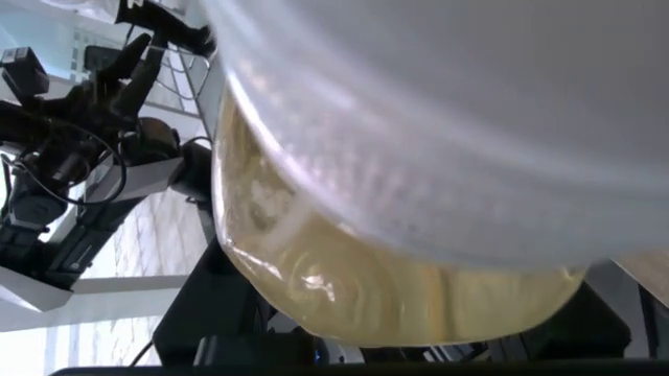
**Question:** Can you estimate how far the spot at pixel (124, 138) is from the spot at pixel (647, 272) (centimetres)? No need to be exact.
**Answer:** 59

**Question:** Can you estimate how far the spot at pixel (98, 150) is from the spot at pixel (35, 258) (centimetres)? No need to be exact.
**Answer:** 19

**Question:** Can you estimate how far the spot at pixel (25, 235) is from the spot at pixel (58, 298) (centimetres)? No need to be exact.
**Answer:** 11

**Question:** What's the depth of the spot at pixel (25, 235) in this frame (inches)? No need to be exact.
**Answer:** 18

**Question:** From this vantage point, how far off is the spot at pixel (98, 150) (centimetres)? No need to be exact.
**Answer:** 45

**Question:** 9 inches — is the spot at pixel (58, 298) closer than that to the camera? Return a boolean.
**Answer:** False

